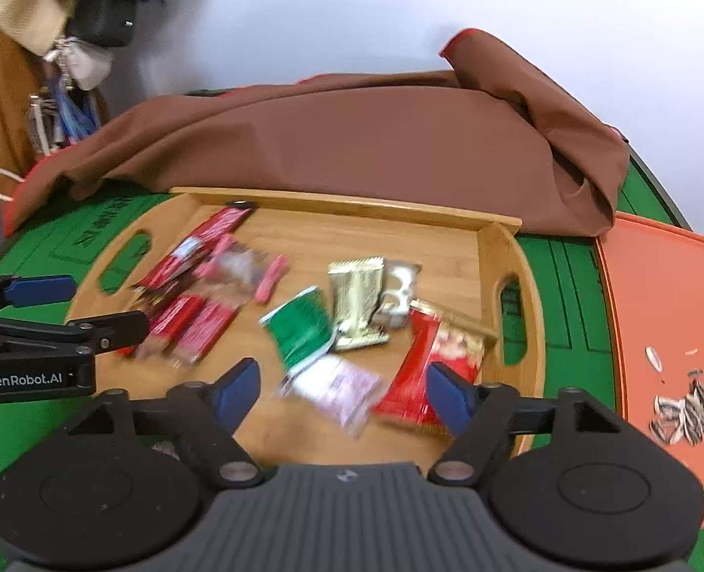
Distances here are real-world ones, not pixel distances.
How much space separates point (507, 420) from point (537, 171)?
1.187 feet

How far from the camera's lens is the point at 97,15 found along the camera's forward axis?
44.4 cm

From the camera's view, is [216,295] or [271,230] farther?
[271,230]

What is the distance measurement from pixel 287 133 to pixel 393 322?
250 mm

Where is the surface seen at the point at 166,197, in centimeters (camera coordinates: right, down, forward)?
(-23.9, -11.3, 42.7)

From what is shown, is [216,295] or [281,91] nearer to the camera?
[216,295]

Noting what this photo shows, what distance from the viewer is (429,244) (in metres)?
0.328

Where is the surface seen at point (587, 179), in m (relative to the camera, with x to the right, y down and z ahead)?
(0.272, -0.121, 0.351)

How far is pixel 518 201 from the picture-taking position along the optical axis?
34.4cm

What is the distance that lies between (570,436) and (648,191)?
1.948ft

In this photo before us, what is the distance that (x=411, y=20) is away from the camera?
0.642 metres

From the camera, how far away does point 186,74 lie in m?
0.847

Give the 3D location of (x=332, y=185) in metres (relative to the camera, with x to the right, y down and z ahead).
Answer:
(-0.020, -0.102, 0.366)

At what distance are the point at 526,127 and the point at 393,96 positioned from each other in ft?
0.573

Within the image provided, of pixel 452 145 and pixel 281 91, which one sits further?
pixel 281 91

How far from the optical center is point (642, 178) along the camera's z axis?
459 mm

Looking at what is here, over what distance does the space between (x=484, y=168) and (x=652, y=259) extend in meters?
0.225

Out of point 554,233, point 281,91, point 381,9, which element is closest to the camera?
point 554,233

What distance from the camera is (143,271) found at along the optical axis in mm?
309

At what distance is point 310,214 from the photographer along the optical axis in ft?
1.193

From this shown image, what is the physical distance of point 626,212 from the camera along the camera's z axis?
0.385m

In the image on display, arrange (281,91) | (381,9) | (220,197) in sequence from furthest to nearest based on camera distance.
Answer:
1. (381,9)
2. (281,91)
3. (220,197)

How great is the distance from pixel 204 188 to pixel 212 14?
691mm
